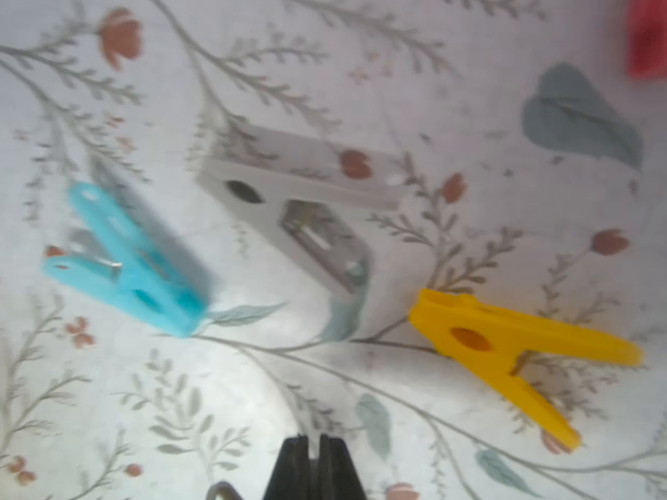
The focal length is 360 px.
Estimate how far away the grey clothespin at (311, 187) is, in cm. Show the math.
Actual size ≈ 3.1 cm
Edges: (269, 240), (338, 155)
Size in the image = √((338 - 269)² + (240 - 155)²) = 109 px
Distance from the camera = focal length · actual size / size in the image = 360 · 3.1 / 109 = 10.2 cm
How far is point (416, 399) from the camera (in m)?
0.113
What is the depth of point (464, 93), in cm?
9.4
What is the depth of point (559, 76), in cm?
8.9
